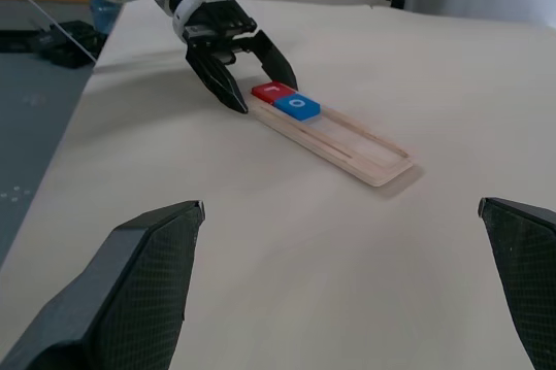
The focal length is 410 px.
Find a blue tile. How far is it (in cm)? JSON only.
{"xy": [294, 105], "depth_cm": 36.6}
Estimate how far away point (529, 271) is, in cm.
8.1
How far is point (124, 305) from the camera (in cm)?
6.2
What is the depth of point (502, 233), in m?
0.094
